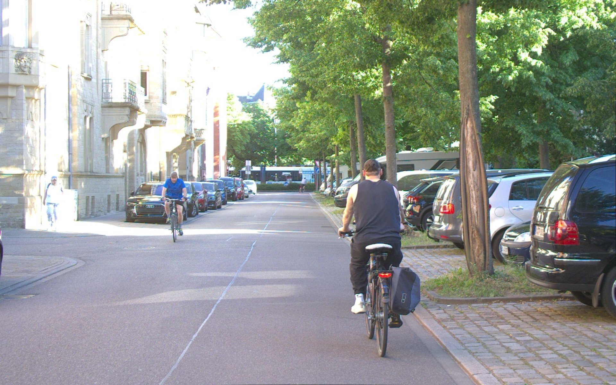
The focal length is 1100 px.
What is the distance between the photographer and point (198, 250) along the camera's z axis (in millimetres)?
23484

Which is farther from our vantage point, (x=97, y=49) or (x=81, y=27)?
(x=97, y=49)

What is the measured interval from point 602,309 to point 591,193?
1807mm

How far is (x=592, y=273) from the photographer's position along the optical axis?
1125cm

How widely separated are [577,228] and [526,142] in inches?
1109

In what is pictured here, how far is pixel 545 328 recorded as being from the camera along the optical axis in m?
11.3

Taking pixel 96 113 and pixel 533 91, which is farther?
pixel 96 113

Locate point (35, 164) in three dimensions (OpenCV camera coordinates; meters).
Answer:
(-8.15, -0.71, 33.10)

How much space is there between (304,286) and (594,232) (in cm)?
566

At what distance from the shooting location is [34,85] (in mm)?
32968

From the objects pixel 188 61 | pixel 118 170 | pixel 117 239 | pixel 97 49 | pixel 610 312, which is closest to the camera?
pixel 610 312

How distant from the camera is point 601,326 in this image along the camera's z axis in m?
11.4

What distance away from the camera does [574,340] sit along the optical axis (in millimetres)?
10254

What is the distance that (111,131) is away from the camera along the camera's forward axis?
4402 cm

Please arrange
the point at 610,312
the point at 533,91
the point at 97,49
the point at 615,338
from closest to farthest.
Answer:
the point at 615,338 → the point at 610,312 → the point at 533,91 → the point at 97,49

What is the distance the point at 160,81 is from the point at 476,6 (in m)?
41.2

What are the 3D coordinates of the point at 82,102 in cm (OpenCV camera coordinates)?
(-800, -306, 3939)

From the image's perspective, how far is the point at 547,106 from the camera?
3516cm

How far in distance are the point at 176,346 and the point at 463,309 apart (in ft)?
14.0

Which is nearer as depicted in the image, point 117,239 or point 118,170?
point 117,239

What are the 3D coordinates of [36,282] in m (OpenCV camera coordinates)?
(-4.16, 1.45, 16.98)

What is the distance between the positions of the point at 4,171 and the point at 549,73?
54.5 ft

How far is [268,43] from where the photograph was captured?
1585 inches
